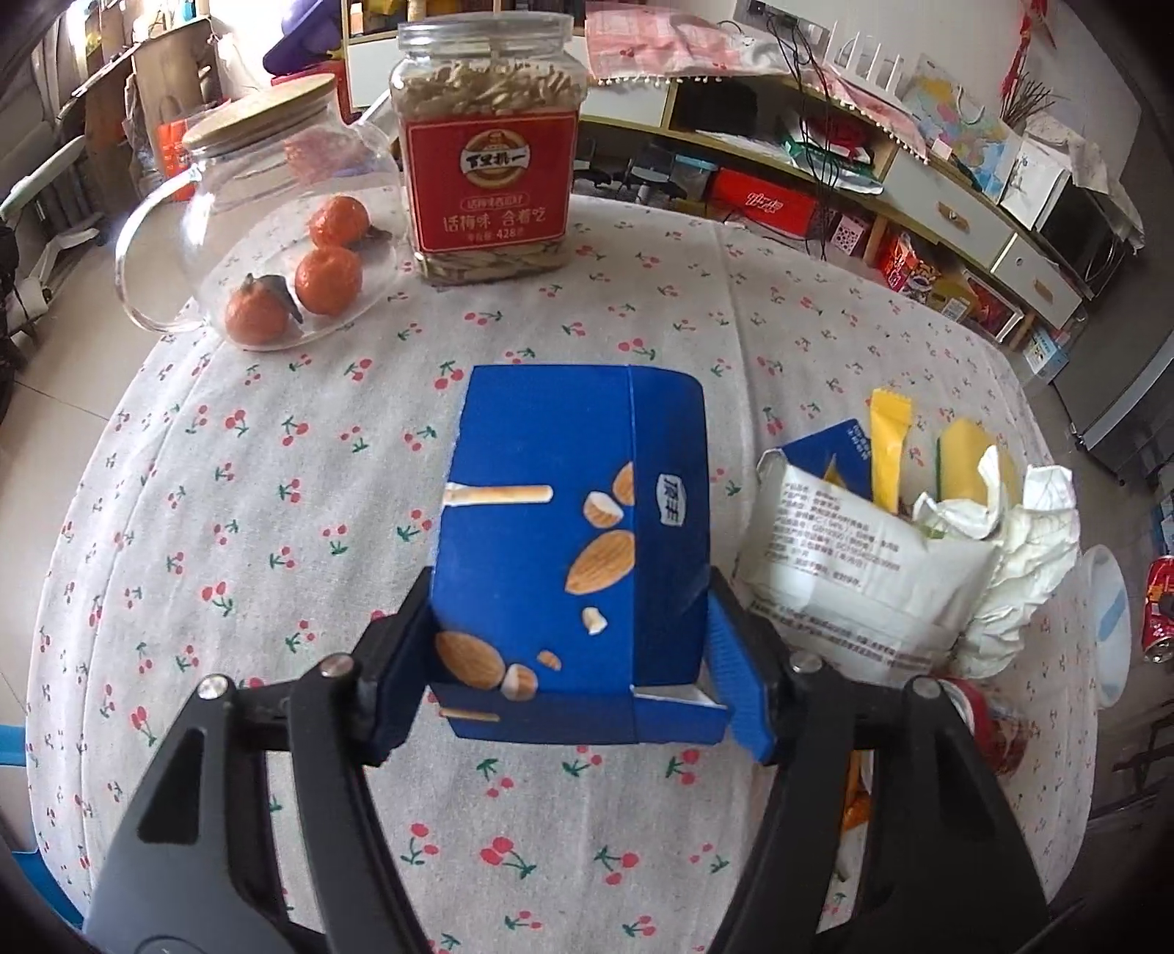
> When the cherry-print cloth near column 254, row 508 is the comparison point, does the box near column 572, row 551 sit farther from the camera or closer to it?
Closer
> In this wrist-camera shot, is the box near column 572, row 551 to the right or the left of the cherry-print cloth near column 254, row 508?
Right
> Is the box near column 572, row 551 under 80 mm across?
Yes
